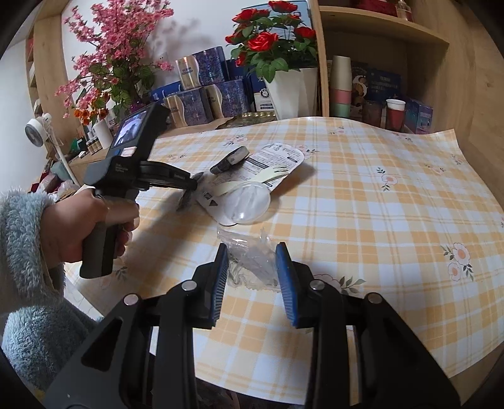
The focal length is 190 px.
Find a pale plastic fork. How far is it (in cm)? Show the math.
Position in the image: (273, 172)
Edges: (211, 193), (287, 168)
Size in the image = sqrt((287 - 211)^2 + (193 - 168)^2) = 80 px
True size: about 12.1 cm
Distance from the camera = focal length * true size / size in the image = 190 * 12.1 / 80 = 28.7 cm
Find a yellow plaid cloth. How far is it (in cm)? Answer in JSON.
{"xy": [392, 213], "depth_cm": 21.4}
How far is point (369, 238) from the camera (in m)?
0.20
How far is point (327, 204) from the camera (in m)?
0.25
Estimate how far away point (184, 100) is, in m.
0.73
